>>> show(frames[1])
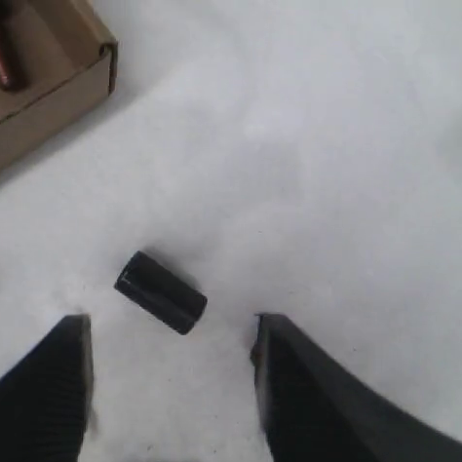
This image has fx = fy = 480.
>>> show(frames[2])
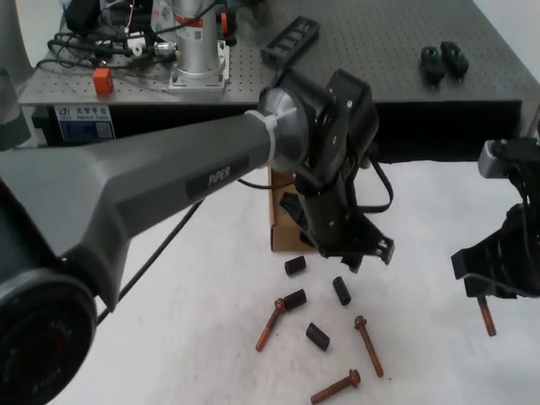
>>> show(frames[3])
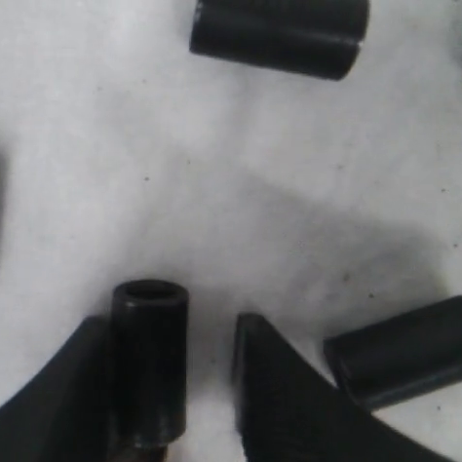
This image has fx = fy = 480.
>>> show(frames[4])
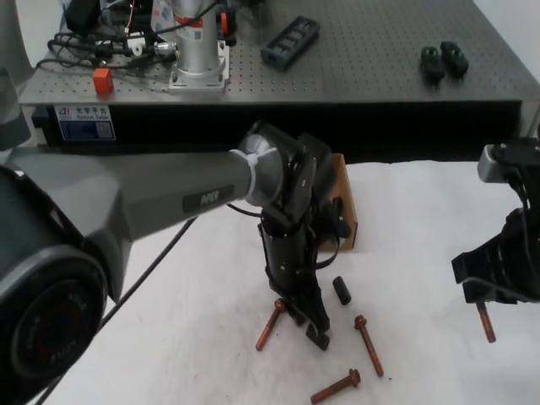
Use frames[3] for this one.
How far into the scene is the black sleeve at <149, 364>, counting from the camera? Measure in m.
I'd say 0.104 meters.
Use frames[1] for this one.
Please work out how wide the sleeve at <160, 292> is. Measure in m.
Around 0.018 meters, I'd say.
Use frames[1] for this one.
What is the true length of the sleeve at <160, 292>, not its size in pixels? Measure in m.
I'd put the sleeve at <160, 292> at 0.034 meters.
